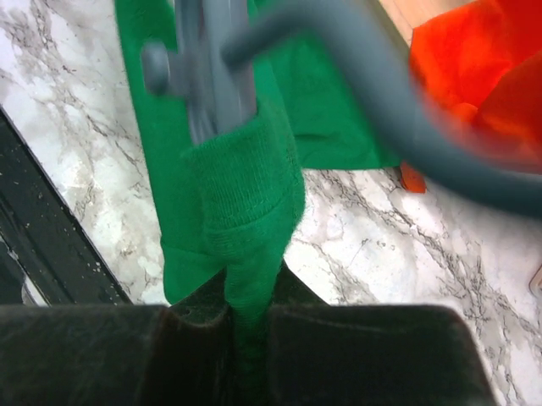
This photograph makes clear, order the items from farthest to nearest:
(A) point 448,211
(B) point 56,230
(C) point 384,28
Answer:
(A) point 448,211 → (C) point 384,28 → (B) point 56,230

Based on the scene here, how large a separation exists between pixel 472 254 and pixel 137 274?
0.394 m

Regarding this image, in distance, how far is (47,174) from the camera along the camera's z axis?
1.124ft

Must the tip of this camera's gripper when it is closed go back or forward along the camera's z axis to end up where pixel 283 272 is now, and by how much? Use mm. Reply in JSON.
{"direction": "back", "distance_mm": 49}

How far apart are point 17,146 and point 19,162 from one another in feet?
0.056

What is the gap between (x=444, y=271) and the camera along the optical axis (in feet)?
1.316

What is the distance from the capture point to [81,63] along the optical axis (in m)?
0.358

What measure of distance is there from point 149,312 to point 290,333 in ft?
0.048

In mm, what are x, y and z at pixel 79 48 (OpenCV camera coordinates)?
(-211, -170, 360)

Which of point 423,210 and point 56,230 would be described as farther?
point 423,210

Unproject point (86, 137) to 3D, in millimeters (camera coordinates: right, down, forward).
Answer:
(-198, -72, 352)

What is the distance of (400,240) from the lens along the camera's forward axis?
1.300 feet

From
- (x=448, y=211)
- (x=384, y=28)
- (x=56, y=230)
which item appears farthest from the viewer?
(x=448, y=211)

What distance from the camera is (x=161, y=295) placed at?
13.73 inches

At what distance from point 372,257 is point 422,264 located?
64mm

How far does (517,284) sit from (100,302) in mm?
492

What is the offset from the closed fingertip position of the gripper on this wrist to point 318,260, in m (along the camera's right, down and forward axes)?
(0.058, 0.045, 0.229)

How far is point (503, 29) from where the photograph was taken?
0.412m

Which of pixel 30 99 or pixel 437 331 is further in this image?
pixel 30 99

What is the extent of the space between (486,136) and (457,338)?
338mm

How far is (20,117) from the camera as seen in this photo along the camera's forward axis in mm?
344

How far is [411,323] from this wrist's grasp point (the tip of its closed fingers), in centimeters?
11.8

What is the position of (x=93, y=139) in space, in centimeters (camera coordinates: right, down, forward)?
(-19.1, -6.9, 35.3)

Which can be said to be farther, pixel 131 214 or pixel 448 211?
pixel 448 211

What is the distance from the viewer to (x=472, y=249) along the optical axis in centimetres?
41.0

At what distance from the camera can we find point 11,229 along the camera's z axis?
332 millimetres

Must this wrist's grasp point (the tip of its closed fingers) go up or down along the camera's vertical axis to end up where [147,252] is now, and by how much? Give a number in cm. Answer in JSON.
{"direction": "down", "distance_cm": 3.2}
